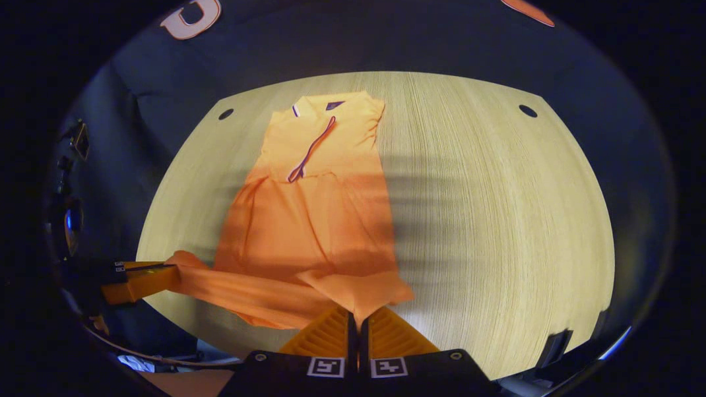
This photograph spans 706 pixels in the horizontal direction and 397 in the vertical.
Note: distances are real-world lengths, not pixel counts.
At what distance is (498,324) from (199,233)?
0.49 meters

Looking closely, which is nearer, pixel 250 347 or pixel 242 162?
pixel 250 347

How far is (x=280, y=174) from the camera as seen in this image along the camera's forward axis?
33.2 centimetres

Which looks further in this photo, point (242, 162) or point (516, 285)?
point (242, 162)

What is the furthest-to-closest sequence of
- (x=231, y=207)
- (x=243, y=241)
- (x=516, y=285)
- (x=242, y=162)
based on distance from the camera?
(x=242, y=162) → (x=231, y=207) → (x=243, y=241) → (x=516, y=285)

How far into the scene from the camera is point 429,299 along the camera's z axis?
207 mm

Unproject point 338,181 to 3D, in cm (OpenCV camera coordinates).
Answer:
(-2.1, -2.9, 30.7)

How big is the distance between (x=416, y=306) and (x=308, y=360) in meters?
0.18

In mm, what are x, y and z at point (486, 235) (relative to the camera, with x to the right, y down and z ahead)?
(173, 51, 232)

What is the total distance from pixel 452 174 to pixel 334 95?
0.33 m

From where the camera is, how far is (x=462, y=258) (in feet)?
0.74

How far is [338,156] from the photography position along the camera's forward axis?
33.2 centimetres

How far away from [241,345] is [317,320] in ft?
0.76

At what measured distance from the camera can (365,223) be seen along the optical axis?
0.876 ft

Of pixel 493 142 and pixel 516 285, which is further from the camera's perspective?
pixel 493 142

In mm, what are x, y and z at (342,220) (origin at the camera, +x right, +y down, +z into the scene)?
(-13, 32, 273)

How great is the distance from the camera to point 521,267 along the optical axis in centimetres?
20.0

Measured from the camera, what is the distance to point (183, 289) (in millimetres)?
154

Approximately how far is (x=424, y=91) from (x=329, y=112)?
0.23 meters

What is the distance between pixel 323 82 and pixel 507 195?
20.66 inches

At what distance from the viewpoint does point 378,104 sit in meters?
0.40

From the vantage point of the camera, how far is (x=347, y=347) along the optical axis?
0.08 meters

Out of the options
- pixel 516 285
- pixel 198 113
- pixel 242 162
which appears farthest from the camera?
pixel 198 113
